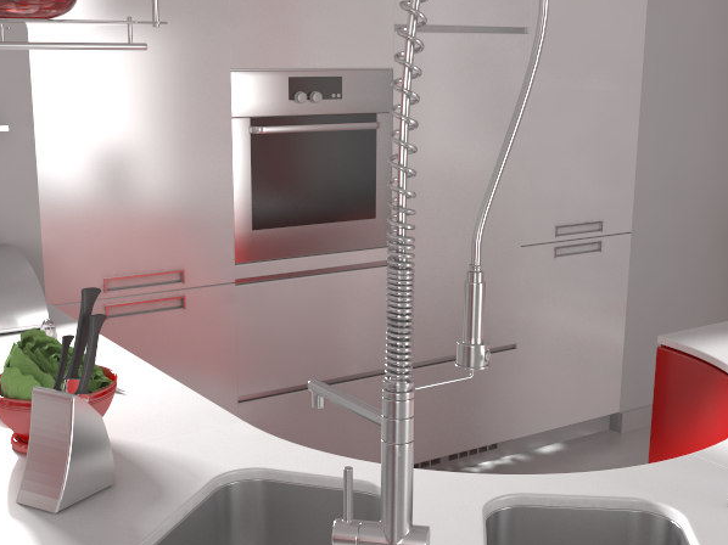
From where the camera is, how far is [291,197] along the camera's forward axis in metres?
3.46

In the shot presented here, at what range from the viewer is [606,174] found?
4.24 metres

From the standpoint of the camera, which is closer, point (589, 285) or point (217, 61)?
point (217, 61)

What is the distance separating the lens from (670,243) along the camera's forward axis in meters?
4.53

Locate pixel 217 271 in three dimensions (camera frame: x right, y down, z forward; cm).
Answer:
(-45, 0, 336)

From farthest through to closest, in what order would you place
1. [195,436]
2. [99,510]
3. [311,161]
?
[311,161], [195,436], [99,510]

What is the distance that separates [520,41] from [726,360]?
5.67 feet

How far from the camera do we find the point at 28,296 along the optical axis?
2748 millimetres

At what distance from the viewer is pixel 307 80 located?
11.2 feet

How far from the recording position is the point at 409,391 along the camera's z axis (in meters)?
1.32

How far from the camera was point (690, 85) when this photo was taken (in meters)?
4.43

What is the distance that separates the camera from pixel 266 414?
11.6 feet

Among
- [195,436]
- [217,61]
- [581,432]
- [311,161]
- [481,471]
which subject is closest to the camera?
[195,436]

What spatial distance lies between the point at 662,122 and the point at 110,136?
232 centimetres

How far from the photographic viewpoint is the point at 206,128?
3252mm

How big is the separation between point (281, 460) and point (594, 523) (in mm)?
548

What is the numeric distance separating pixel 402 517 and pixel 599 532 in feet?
1.78

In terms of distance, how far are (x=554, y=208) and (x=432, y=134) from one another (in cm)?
66

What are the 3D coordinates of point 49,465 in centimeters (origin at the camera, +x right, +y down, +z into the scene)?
(-50, 30, 169)

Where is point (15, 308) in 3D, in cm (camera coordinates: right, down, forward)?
(-87, 9, 272)

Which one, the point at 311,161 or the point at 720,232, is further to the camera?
the point at 720,232

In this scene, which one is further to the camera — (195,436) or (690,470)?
(195,436)

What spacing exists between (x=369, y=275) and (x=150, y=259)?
80cm
